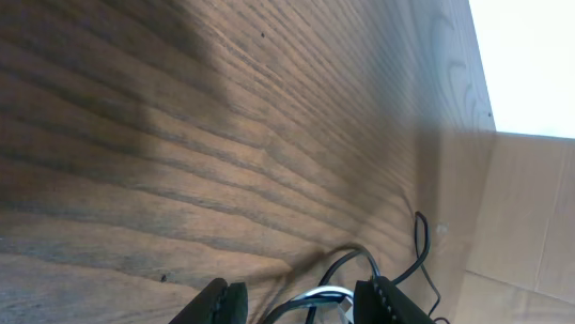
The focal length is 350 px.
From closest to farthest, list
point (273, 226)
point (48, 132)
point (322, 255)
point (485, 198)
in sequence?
point (48, 132) < point (273, 226) < point (322, 255) < point (485, 198)

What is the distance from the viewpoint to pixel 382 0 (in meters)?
0.253

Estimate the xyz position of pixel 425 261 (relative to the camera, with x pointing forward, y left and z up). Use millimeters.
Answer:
(513, -210, -151)

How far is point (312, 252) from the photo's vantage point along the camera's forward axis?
0.744 feet

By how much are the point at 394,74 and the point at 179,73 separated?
21.9 centimetres

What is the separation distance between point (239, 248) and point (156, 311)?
47 mm

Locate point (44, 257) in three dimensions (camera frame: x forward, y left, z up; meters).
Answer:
(0.100, 0.069, -0.027)

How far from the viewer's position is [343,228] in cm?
26.0

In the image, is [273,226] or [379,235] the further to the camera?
[379,235]

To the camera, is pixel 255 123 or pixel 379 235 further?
pixel 379 235

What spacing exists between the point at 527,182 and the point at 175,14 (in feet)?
3.515

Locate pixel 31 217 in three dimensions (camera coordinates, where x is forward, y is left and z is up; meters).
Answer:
(0.096, 0.070, -0.015)

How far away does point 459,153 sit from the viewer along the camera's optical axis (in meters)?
0.598

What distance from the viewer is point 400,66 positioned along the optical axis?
0.304m

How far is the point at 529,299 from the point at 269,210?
3.339ft

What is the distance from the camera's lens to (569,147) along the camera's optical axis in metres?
0.883

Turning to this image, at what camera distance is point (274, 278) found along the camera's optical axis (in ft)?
0.641

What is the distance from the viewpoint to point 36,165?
95 mm

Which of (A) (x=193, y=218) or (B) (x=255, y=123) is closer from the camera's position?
(A) (x=193, y=218)

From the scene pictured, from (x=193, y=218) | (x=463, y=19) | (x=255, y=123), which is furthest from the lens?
(x=463, y=19)

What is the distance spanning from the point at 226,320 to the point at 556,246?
3.541 feet

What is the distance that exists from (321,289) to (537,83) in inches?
27.92

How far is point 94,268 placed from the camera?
0.368 ft
